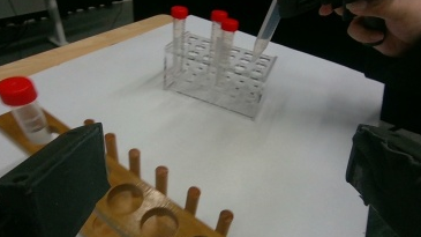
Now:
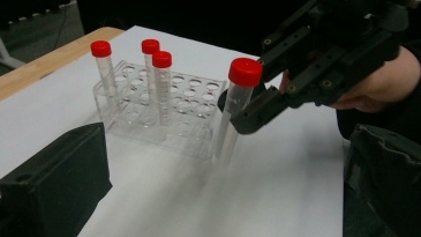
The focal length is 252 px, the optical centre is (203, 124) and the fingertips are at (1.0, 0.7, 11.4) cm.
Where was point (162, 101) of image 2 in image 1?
[222, 62]
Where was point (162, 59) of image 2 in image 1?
[229, 25]
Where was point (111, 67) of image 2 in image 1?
[182, 31]
